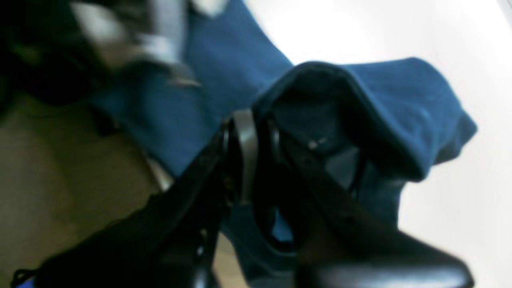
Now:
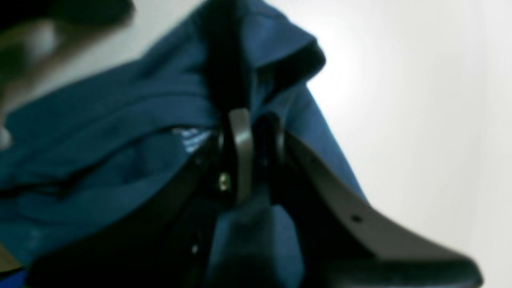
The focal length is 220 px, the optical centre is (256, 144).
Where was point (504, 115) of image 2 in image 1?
[457, 77]
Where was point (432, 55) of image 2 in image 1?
[407, 41]
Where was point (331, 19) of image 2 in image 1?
[344, 22]
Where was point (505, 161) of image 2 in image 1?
[463, 106]
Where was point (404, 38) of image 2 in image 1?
[389, 32]
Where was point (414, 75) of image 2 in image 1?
[398, 53]
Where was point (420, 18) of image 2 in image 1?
[396, 20]
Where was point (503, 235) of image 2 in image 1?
[470, 155]
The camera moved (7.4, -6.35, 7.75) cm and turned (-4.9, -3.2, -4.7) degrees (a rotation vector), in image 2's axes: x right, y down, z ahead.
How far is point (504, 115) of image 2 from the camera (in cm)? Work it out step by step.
Match in image 1: (457, 77)
Lens distortion: too large to triangulate
Estimated depth ~ 18.2 cm
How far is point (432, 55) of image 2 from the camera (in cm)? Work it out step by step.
Match in image 1: (407, 41)
Lens distortion: small
Corrected for the turn = (407, 41) rotated by (4.9, 3.2, 4.7) degrees = (443, 27)
Parallax in y = 27 - 55 = -28 px
Pixels from centre = 27 - 144 = -117 px
Depth = (focal length * move down - pixels from centre * move ahead) / parallax = (220 * (-6.35) - (-117) * 7.75) / (-28) = (-1397 - (-906.75)) / (-28) = -490.25 / (-28) = 17.5 cm
